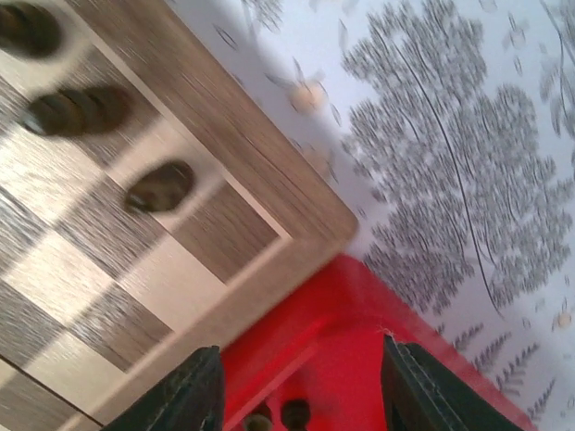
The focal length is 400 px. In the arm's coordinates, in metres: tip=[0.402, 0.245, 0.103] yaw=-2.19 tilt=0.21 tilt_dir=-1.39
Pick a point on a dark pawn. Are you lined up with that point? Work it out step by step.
Dark pawn: at (17, 25)
Where the gripper would land: (288, 262)
Error right in the picture ≈ -0.075 m
Error up in the picture ≈ 0.083 m
Picture right, in the arm's axes = (cos(yaw), sin(yaw)) = (cos(-2.19), sin(-2.19)) = (-0.580, -0.814)
Picture up, in the arm's axes = (-sin(yaw), cos(yaw)) = (0.814, -0.580)
Move = error right · picture right + error up · picture up = -0.075 · (-0.580, -0.814) + 0.083 · (0.814, -0.580) = (0.111, 0.013) m
New position = tip + move = (0.402, 0.245) + (0.111, 0.013) = (0.513, 0.258) m
Length of the move = √(0.111² + 0.013²) = 0.112 m
Lined up (within 0.02 m)? 0.112 ≥ 0.02, so no
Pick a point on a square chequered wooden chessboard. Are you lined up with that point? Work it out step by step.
Square chequered wooden chessboard: at (57, 282)
Where the gripper would land: (288, 262)
Error right in the picture ≈ -0.090 m
Error up in the picture ≈ -0.003 m
Picture right, in the arm's axes = (cos(yaw), sin(yaw)) = (cos(-2.19), sin(-2.19)) = (-0.580, -0.814)
Picture up, in the arm's axes = (-sin(yaw), cos(yaw)) = (0.814, -0.580)
Move = error right · picture right + error up · picture up = -0.090 · (-0.580, -0.814) + (-0.003) · (0.814, -0.580) = (0.050, 0.075) m
New position = tip + move = (0.402, 0.245) + (0.050, 0.075) = (0.452, 0.320) m
Length of the move = √(0.050² + 0.075²) = 0.090 m
Lined up (within 0.02 m)? 0.090 ≥ 0.02, so no
